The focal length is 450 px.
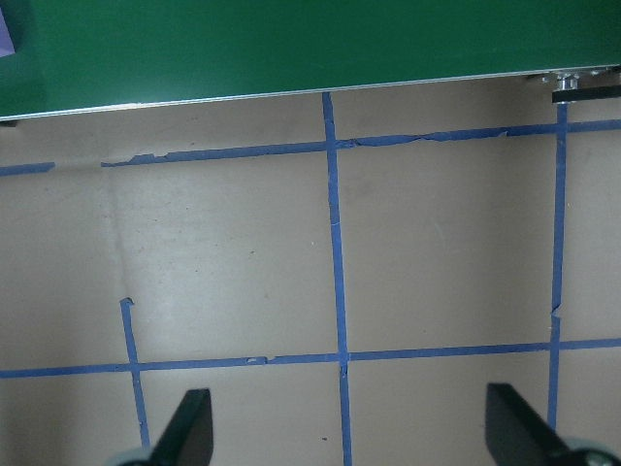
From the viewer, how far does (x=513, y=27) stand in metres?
0.380

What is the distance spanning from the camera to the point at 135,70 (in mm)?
393

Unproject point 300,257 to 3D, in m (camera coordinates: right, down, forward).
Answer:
(-0.016, 0.028, 0.499)

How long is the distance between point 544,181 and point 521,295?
12.8cm

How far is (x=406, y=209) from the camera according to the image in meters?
0.485

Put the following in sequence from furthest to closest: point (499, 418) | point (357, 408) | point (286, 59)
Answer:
point (357, 408), point (286, 59), point (499, 418)

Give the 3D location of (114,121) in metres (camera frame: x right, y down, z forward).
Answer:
(-0.214, -0.118, 0.478)

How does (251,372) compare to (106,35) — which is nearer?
(106,35)

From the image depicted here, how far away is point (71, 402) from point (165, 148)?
33.1 cm

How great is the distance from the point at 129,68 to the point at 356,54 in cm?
19.9

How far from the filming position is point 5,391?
54.1 centimetres

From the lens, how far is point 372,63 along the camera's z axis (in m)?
0.387

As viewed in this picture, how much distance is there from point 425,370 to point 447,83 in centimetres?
31.7

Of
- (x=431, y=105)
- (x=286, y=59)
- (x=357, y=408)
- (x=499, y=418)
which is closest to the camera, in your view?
(x=499, y=418)

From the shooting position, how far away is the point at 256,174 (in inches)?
19.02

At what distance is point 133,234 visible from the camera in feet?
1.639

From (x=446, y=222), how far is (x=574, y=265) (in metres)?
0.149

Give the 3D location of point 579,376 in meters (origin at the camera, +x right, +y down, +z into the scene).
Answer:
(0.305, 0.165, 0.514)

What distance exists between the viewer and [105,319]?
52.0cm

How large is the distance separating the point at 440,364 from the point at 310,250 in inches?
7.88

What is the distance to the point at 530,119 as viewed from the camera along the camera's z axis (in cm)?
46.4

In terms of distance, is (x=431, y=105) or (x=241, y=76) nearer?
(x=241, y=76)

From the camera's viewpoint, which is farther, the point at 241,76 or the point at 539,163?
the point at 539,163
